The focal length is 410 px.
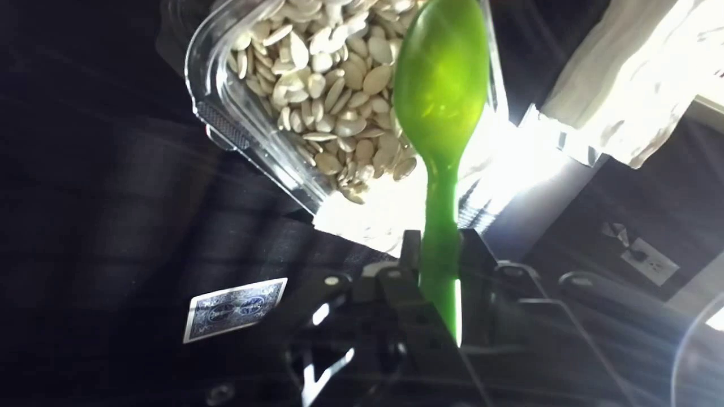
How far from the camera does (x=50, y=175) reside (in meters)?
0.220

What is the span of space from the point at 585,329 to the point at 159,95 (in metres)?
0.226

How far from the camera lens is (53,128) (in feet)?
0.679

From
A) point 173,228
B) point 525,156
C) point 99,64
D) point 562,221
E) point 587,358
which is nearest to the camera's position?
point 587,358

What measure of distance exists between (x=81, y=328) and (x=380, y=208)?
232 millimetres

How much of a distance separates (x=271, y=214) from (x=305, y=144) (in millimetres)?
96

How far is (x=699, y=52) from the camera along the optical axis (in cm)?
37.5

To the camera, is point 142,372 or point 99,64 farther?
point 142,372

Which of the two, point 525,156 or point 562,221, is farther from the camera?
point 562,221

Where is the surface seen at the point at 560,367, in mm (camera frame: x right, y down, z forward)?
(38, 32, 82)

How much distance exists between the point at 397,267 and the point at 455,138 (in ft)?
0.169

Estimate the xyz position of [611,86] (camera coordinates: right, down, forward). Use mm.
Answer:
(202, -99, 341)

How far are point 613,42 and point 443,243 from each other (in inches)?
11.71

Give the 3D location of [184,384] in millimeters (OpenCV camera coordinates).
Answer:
(-177, 173, 406)

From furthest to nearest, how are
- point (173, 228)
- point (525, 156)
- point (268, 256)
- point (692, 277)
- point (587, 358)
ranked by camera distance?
point (692, 277), point (525, 156), point (268, 256), point (173, 228), point (587, 358)

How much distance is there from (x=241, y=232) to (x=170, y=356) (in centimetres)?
14.5

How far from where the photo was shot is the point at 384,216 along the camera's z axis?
34.0cm

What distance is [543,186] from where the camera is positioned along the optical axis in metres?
0.587

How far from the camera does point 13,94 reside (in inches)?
7.45

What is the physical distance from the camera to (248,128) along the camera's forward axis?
0.189 m

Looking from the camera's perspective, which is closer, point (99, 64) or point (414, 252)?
point (414, 252)

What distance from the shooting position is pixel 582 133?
1.193 ft

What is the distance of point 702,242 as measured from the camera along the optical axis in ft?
3.164
